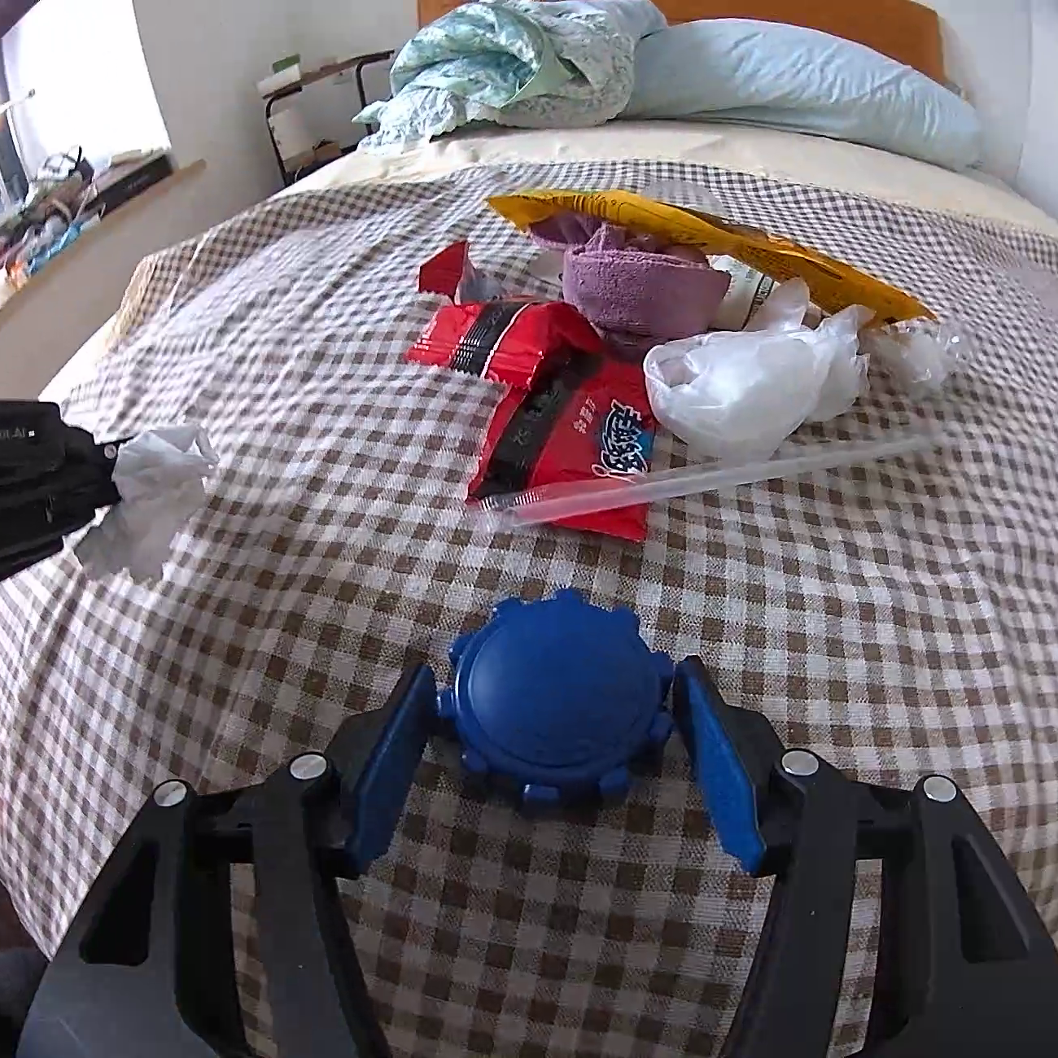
Query: Cutting a taut straight cable from the camera to each object, which object, the blue lid or the red snack wrapper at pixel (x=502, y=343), gets the shorter cable?
Result: The blue lid.
Query: In a depth image where larger numbers mean farther from the camera, which would have the smaller value, the blue lid or the red snack wrapper?
Result: The blue lid.
